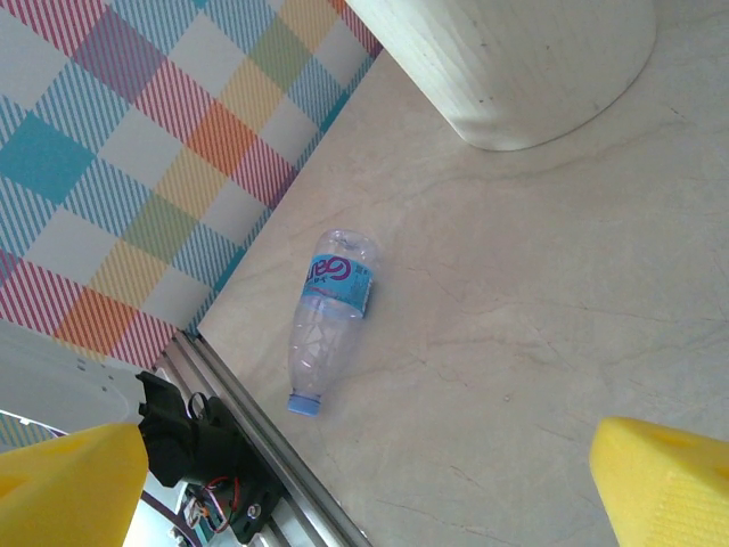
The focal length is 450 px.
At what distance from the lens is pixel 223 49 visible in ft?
2.25

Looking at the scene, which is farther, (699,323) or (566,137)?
(566,137)

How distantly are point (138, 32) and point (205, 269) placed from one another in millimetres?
364

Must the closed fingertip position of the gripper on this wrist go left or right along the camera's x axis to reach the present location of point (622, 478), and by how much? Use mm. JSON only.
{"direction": "right", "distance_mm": 48}

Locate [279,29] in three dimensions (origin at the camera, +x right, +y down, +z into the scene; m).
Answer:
(-0.131, -0.404, 0.730)

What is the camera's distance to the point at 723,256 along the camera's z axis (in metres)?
0.31

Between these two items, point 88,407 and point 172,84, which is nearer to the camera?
point 88,407

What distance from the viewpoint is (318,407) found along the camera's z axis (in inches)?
17.51

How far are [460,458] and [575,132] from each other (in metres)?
0.32

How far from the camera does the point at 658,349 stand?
0.30m

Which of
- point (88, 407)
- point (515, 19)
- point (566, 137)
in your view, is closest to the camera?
point (515, 19)

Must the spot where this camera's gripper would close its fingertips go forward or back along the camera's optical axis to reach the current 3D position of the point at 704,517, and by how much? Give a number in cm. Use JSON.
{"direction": "back", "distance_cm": 2.8}

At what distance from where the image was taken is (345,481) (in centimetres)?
41.4

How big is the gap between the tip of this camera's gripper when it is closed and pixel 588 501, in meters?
0.27

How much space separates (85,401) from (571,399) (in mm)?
394

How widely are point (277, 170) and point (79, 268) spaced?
351mm

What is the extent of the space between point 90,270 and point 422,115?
1.745 ft

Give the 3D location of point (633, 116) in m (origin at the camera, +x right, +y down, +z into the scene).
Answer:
(0.249, -0.143, 0.402)

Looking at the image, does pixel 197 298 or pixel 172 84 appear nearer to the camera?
pixel 172 84

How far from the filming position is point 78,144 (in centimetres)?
60.8

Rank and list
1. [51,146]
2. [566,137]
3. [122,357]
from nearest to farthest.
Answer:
[566,137] < [51,146] < [122,357]

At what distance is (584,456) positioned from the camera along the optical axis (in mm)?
303

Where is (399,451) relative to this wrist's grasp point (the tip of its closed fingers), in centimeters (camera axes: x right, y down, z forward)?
(3.4, 12.1, 30.0)

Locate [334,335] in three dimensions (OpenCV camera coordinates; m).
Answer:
(-0.025, 0.062, 0.458)

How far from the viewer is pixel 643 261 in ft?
1.11

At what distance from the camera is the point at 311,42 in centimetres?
77.0

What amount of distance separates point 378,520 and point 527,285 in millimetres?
238
